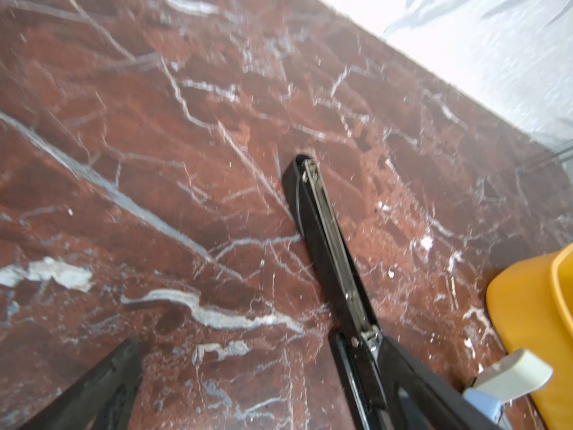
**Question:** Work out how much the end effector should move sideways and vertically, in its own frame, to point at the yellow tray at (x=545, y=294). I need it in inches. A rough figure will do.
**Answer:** Move the gripper 11 inches to the right and 3 inches down.

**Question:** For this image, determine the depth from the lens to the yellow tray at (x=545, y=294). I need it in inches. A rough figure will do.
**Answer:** Its depth is about 9 inches.

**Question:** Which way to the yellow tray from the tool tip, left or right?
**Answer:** Hmm, right.

